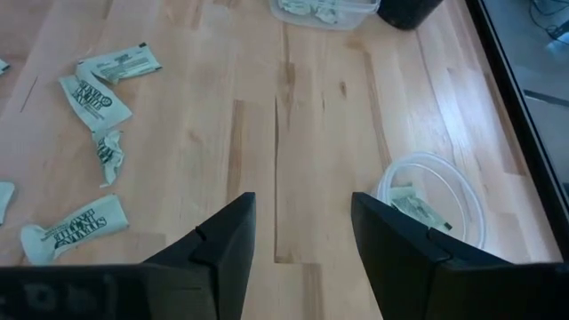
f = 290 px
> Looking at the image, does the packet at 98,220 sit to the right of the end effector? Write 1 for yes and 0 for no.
0
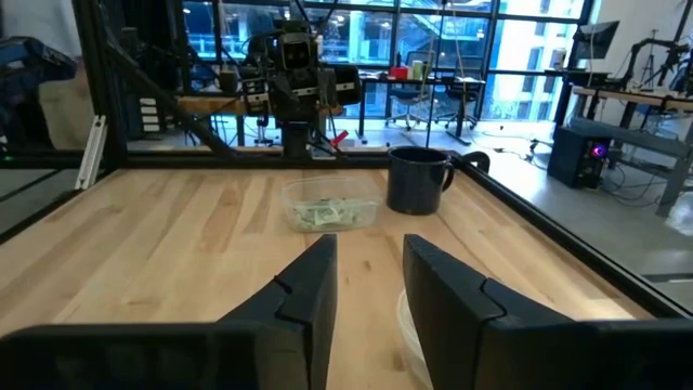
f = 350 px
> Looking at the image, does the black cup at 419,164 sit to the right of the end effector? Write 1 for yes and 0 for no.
1
